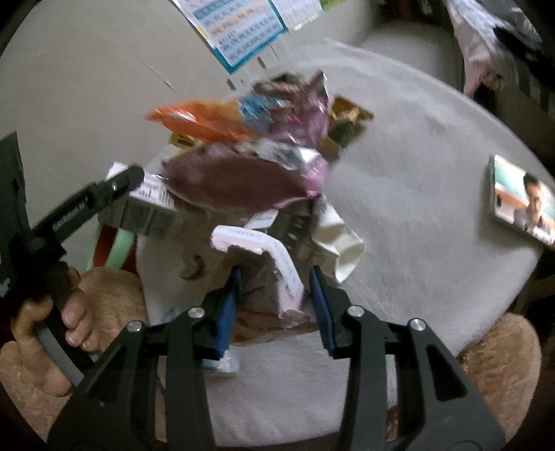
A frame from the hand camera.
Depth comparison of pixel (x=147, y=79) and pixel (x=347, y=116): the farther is pixel (x=147, y=79).
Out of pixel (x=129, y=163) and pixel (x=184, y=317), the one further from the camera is pixel (x=129, y=163).
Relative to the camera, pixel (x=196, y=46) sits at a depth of 47.3 cm.
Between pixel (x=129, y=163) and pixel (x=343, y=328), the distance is 65.5 cm.
